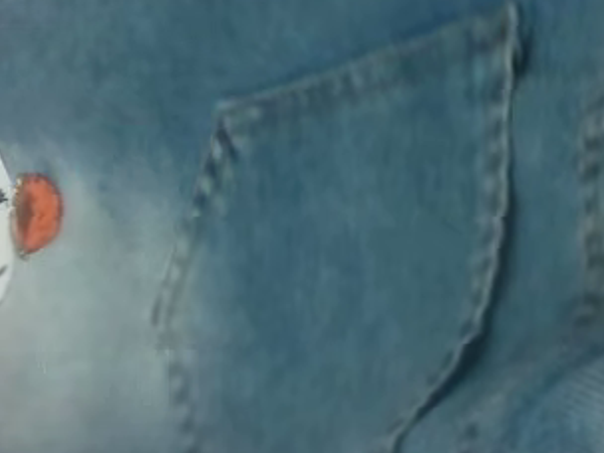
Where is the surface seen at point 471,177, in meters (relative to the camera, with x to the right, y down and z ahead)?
(0.038, -0.011, 0.267)

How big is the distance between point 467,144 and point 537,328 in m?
0.044

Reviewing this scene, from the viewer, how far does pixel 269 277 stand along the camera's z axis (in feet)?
1.072

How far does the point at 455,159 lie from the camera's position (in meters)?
0.270

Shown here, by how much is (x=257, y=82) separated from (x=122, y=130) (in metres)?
0.065

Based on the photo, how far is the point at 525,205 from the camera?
258 mm

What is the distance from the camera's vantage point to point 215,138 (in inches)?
13.27

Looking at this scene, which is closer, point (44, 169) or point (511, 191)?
point (511, 191)

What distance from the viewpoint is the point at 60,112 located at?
1.279 feet

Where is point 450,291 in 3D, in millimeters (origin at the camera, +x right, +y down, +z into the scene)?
(34, 15, 276)

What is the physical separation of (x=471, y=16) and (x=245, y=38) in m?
0.078

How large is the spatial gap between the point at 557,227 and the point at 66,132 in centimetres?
19.2

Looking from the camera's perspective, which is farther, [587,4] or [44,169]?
[44,169]

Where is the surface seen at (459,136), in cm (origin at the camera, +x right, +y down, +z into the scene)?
(3.5, -2.0, 26.9)

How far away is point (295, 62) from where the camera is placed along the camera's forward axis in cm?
30.8

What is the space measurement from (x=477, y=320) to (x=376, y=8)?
0.077 m

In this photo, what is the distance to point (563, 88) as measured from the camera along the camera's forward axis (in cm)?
24.7

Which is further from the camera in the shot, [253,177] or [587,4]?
[253,177]

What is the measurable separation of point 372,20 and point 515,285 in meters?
0.073

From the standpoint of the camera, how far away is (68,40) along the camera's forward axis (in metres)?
0.379

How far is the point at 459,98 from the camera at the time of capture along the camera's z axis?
0.268 meters
